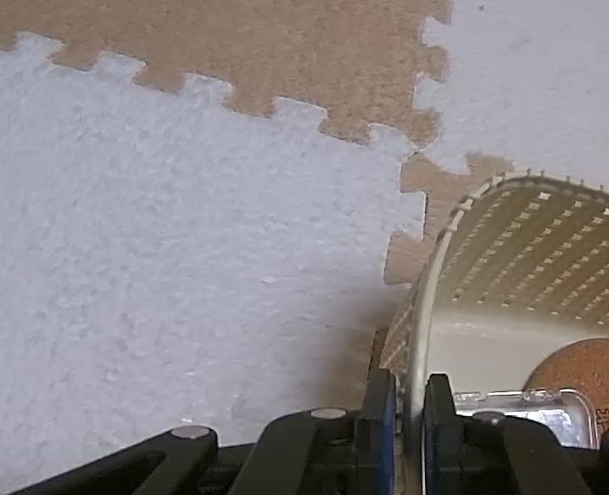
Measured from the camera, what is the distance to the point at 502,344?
0.257 metres

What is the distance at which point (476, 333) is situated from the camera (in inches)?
10.13

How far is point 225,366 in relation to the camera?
0.239 meters

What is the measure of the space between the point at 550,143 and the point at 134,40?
224 millimetres

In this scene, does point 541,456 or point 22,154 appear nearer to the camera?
point 541,456

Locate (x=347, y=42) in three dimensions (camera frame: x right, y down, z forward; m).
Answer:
(0.020, -0.108, 0.321)

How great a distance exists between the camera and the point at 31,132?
10.44 inches

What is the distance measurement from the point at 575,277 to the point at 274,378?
0.124 meters

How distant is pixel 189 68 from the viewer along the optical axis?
295mm

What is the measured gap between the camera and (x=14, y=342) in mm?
227

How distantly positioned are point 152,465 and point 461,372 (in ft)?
0.614

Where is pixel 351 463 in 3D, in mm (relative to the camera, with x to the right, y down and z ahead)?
(7, 36, 103)

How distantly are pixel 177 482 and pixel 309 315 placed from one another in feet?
0.581

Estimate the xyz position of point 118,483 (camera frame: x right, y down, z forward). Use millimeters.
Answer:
(-26, 32, 80)

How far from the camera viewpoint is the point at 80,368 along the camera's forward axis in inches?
8.98

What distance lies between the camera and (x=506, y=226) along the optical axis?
20.7 centimetres

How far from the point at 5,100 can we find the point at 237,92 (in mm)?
113

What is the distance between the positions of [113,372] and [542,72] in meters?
0.280

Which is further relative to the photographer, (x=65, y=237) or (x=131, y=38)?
(x=131, y=38)

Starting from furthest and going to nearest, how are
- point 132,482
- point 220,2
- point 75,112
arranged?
point 220,2, point 75,112, point 132,482

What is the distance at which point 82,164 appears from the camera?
0.264m

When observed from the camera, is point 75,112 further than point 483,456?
Yes

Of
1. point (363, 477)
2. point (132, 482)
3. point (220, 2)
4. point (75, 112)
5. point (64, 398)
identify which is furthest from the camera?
point (220, 2)
